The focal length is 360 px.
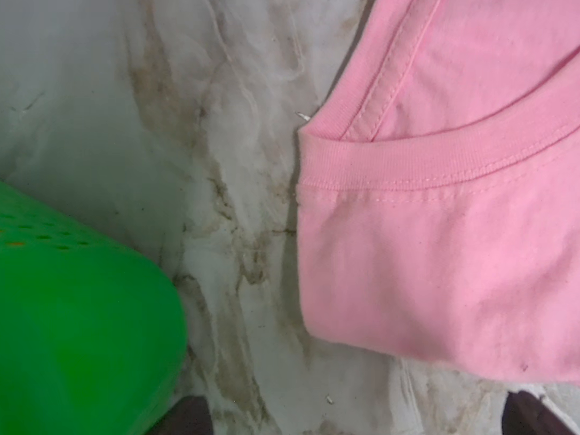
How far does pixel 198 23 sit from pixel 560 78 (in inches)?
5.43

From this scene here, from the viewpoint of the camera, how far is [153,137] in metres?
0.165

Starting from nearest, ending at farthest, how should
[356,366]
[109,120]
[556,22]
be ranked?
[556,22], [356,366], [109,120]

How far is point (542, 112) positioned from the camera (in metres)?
0.104

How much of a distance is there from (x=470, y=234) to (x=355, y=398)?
0.080 metres

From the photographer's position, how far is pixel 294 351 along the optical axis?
0.155m

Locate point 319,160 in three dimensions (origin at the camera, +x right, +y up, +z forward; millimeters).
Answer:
(12, 21, 138)

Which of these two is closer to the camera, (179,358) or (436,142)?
(436,142)

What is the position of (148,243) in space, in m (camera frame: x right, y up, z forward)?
(-0.059, -0.010, 0.171)

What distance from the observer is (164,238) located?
6.63 inches

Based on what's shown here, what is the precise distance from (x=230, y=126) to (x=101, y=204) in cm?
6.8

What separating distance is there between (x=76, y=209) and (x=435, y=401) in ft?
0.565

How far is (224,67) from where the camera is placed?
151mm

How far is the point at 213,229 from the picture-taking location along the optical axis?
161mm

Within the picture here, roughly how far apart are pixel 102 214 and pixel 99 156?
0.024m

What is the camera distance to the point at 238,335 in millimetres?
162

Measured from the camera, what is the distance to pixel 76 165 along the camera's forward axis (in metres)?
0.178

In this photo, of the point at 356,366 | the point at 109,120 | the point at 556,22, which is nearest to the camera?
the point at 556,22

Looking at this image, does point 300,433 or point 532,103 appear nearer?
point 532,103

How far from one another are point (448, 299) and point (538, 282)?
31 mm

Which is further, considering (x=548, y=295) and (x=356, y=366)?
(x=356, y=366)

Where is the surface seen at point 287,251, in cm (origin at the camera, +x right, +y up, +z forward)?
(0.0, -1.3, 15.1)

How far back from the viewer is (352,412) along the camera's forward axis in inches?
5.87
